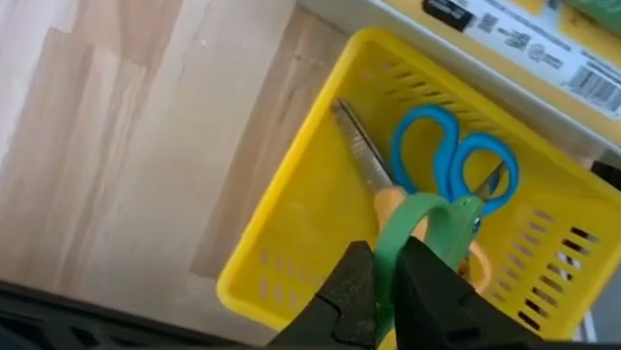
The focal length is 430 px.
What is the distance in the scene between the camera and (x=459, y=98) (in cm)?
15.6

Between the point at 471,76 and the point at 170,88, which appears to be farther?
the point at 170,88

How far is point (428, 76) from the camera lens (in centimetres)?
15.5

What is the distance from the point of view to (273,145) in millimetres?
201

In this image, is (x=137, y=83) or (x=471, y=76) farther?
(x=137, y=83)

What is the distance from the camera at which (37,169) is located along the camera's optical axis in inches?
7.41

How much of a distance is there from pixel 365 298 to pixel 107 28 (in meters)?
0.165

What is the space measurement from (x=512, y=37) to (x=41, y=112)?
0.192 m

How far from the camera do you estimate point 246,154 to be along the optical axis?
0.655 ft

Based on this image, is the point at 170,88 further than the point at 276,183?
Yes

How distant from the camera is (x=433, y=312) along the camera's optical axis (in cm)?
6.6

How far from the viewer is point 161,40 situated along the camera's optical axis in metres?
0.185

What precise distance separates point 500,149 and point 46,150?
19.4 centimetres

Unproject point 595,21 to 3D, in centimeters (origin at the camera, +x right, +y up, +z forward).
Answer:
(11.4, 6.1, 16.3)

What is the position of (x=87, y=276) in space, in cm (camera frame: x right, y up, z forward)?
(-10.2, -4.7, 20.1)

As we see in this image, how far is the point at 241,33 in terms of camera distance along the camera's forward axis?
7.43 inches

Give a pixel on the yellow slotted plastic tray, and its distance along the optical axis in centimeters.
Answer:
[295, 224], 20.8 centimeters
